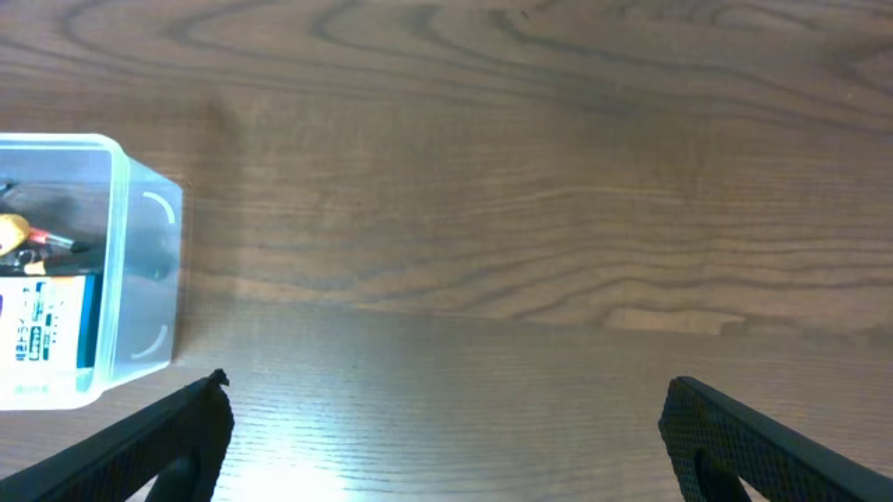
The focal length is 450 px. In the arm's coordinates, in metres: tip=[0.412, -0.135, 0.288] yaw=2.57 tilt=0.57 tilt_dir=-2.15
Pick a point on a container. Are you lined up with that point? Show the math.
Container: pixel (88, 194)
Spot straight below the gripper: (443, 340)
Error right in the picture ≈ -0.316 m
Error up in the picture ≈ 0.126 m
Picture right, in the arm's axes = (cos(yaw), sin(yaw)) = (cos(2.57), sin(2.57)) = (-0.841, 0.541)
Picture up, in the arm's axes = (-sin(yaw), cos(yaw)) = (-0.541, -0.841)
Move = error right * picture right + error up * picture up = -0.316 * (-0.841, 0.541) + 0.126 * (-0.541, -0.841) = (0.198, -0.277) m
Goal = tip + move = (0.412, -0.135) + (0.198, -0.277) = (0.610, -0.412) m
Length of the move = sqrt(0.198^2 + (-0.277)^2) = 0.340 m
Lined up (within 0.02 m)? 0.340 >= 0.02, so no
